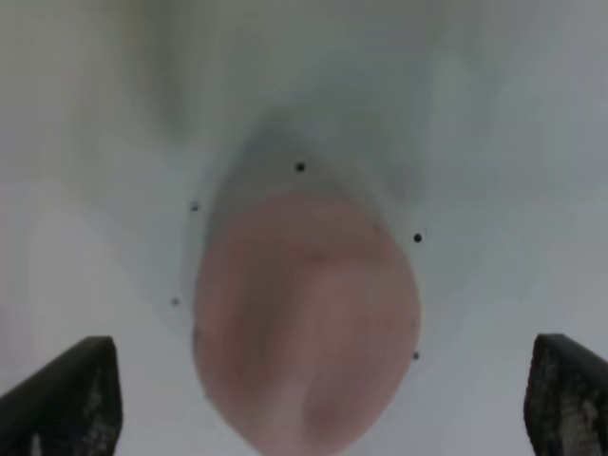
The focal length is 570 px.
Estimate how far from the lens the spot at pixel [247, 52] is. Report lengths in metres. Roughly 0.17 metres.
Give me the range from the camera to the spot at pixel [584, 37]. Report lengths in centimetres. I'd estimate 16 centimetres.
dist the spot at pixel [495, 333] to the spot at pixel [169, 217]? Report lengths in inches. I get 4 inches.
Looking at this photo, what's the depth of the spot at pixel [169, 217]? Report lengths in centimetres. Looks like 18 centimetres.
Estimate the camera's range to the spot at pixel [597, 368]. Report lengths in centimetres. The depth is 10 centimetres.
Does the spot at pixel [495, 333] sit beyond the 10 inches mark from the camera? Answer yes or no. no
